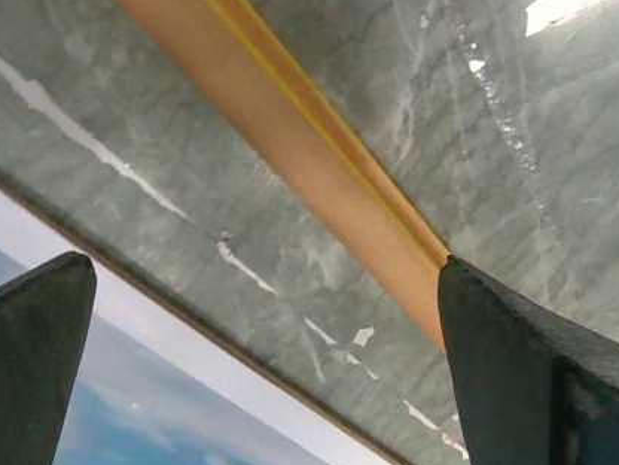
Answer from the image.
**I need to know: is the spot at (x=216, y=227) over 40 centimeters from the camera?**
no

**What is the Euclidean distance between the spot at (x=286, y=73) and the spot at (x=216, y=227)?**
5.0 centimeters

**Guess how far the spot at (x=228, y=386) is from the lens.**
21.8 centimeters

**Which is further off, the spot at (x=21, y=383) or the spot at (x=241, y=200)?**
the spot at (x=241, y=200)

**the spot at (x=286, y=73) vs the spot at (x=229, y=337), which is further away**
the spot at (x=229, y=337)

